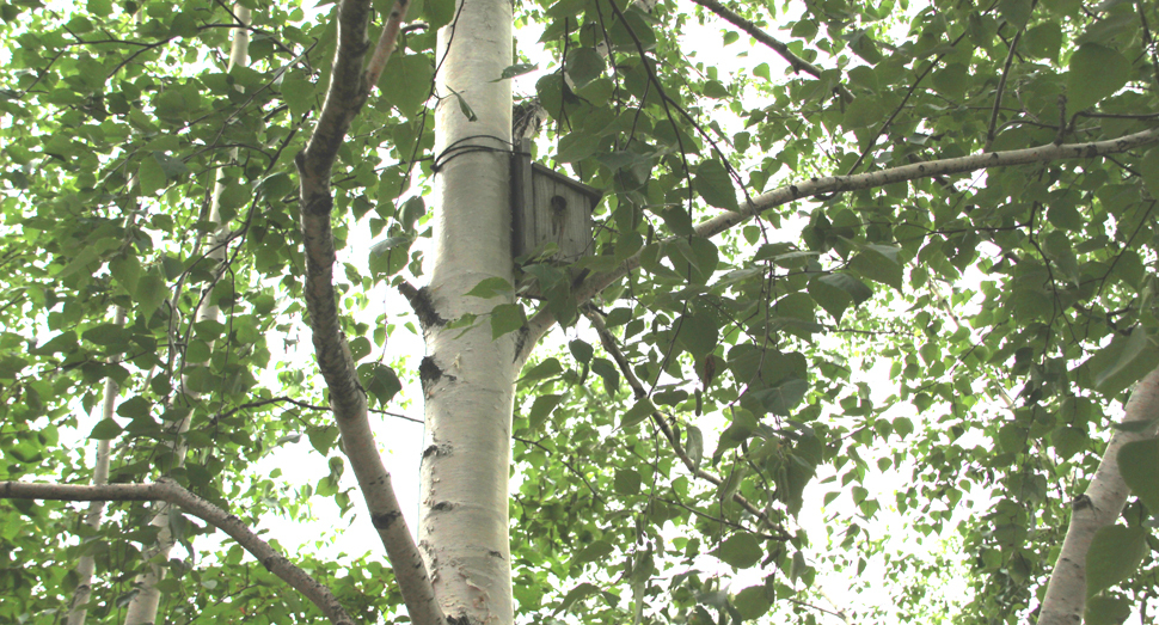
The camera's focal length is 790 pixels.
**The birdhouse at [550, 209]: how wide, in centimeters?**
The birdhouse at [550, 209]: about 18.5 cm.

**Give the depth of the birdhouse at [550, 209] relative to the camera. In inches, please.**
Looks like 62.8 in.

